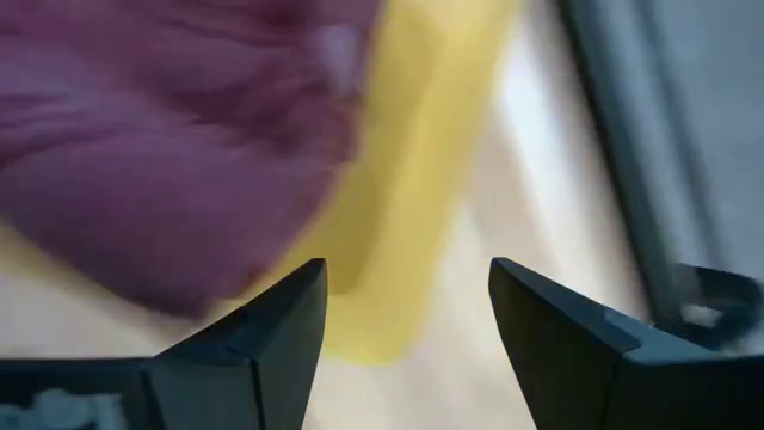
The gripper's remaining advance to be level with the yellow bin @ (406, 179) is 11.6 cm.
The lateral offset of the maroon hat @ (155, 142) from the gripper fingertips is 11.6 cm left.
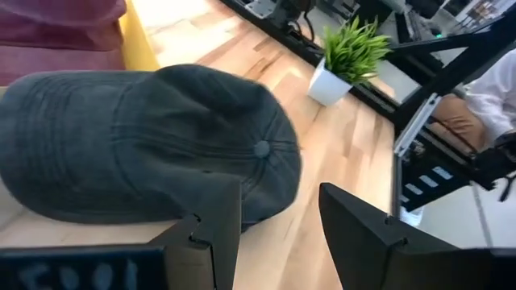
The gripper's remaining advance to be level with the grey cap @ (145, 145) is 9.7 cm.
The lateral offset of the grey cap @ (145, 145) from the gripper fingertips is 10.1 cm left.
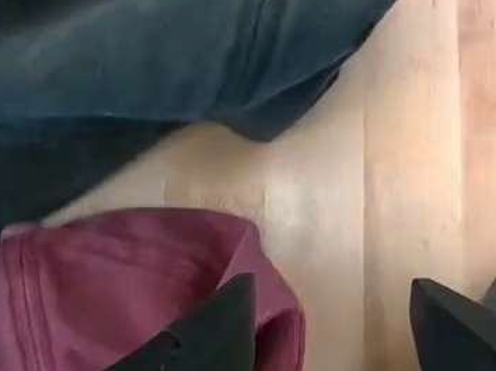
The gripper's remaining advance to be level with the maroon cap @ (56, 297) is 4.5 cm.
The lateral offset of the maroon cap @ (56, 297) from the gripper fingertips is 9.7 cm left.
